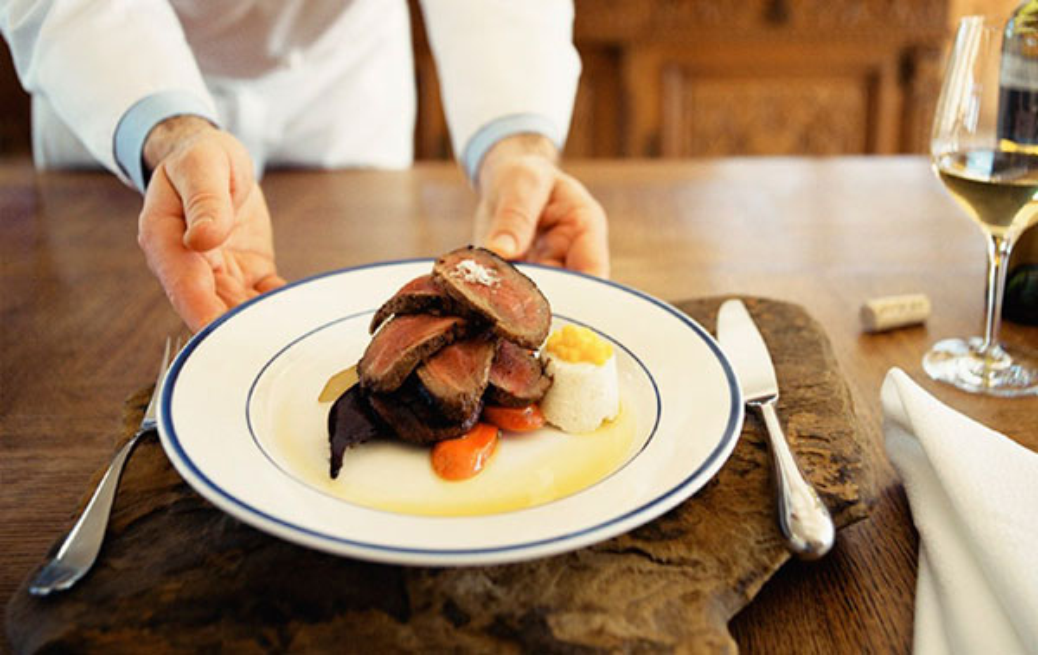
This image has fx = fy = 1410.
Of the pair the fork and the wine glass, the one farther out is the wine glass.
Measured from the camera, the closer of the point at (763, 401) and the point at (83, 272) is the point at (763, 401).
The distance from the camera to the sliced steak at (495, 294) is 722 mm.
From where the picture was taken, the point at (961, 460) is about 675 mm away.
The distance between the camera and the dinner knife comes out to 736 mm.
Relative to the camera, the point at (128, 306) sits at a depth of 959 mm.
